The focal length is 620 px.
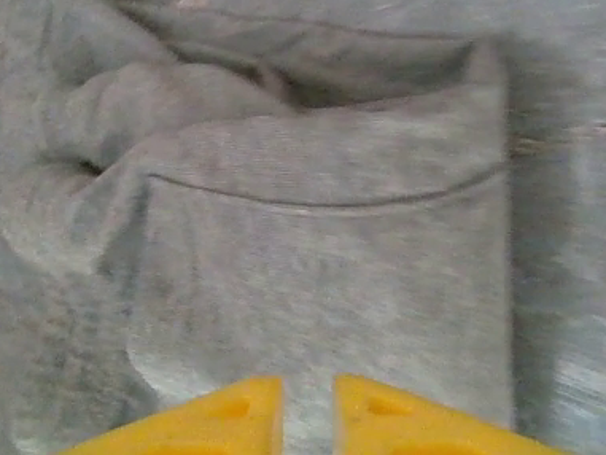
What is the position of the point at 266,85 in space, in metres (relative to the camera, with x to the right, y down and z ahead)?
(-0.013, -0.052, 0.224)

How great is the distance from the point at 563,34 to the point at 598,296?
0.273ft

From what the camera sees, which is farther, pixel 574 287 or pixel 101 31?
pixel 101 31

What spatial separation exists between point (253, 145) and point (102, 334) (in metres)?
0.154

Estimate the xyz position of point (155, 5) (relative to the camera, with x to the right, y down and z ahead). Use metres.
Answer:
(-0.065, -0.097, 0.264)

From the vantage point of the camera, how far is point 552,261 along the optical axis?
203mm

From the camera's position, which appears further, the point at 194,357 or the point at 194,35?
the point at 194,35

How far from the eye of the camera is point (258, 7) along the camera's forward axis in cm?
23.5

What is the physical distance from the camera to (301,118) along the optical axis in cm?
15.3

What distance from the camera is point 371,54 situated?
0.215 m

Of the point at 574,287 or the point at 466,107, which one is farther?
the point at 574,287

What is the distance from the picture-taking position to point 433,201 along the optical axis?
150 mm

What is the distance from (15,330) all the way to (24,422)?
0.152m

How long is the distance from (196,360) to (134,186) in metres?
0.058

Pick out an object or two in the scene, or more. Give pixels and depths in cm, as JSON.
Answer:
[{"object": "trousers", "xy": [333, 255], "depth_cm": 15.6}]

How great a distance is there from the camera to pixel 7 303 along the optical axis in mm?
415

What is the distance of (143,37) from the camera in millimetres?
259

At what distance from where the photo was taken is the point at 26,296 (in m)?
0.400
